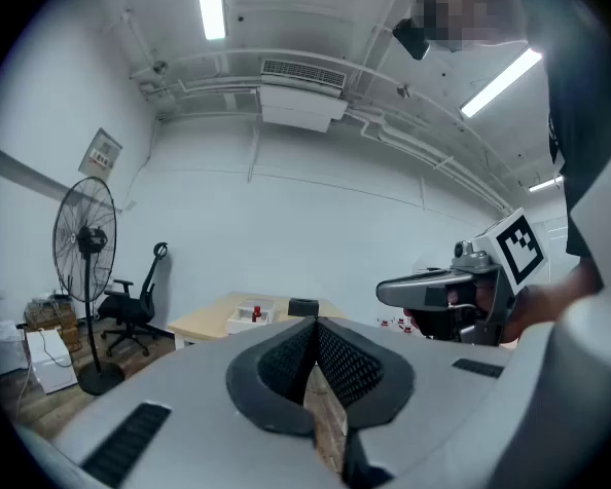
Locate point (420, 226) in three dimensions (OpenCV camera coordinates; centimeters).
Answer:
(167.6, -25.9, 193.1)

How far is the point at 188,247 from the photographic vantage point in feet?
4.985

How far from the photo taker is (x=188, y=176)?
160.4 centimetres

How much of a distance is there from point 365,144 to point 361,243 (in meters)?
1.546

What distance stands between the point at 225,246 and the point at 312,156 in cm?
151.5

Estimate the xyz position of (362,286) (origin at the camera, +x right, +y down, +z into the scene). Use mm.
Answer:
(661, 491, 1708)

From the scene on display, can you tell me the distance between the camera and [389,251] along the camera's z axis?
1.813 metres

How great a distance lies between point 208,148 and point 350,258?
2299 mm

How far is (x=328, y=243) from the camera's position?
5.662 ft

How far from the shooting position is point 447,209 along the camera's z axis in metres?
2.069

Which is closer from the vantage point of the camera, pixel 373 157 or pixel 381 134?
pixel 381 134

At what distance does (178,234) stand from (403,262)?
2.787 m

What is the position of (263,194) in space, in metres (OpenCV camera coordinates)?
(-0.480, -0.570, 1.704)

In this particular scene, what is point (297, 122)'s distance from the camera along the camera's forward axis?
5.324ft

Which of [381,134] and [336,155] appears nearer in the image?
[381,134]

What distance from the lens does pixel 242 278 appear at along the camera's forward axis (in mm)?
1561

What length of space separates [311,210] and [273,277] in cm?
86.5

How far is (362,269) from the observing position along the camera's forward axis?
1.734 meters

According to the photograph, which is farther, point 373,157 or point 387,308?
point 373,157

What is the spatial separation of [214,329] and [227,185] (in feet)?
5.186

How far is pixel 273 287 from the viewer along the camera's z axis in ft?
5.213
